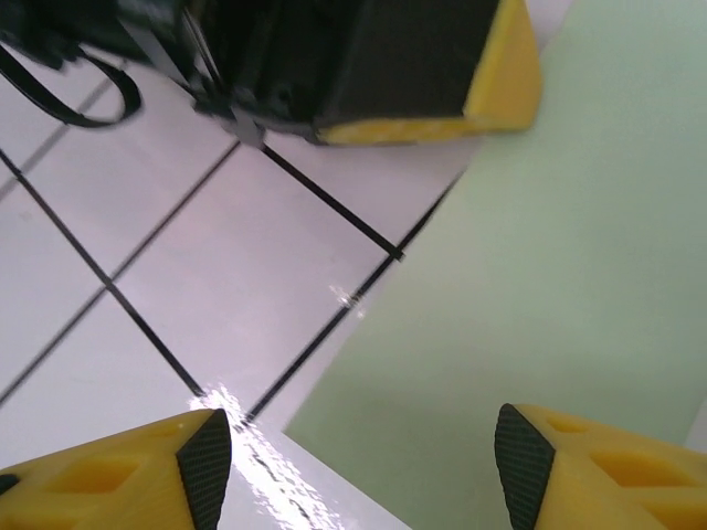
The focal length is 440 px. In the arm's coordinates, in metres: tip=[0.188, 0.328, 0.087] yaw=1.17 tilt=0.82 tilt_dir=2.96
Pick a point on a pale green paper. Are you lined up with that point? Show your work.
Pale green paper: at (550, 289)
Going straight down, the gripper lands at: (409, 425)
Gap right in the image ~ 0.057 m
Gap up in the image ~ 0.048 m
Image right, in the arm's axes = (cos(yaw), sin(yaw)) = (cos(1.17), sin(1.17)) = (0.390, 0.921)
Image up, in the arm's axes = (-sin(yaw), cos(yaw)) = (-0.921, 0.390)
Move = gap right * image right + gap up * image up = 0.057 * (0.390, 0.921) + 0.048 * (-0.921, 0.390) = (-0.022, 0.071) m
New position = tip + move = (0.188, 0.328) + (-0.022, 0.071) = (0.166, 0.399) m
Length of the move = sqrt((-0.022)**2 + 0.071**2) = 0.074 m
Lined up (within 0.02 m)? 0.074 >= 0.02, so no
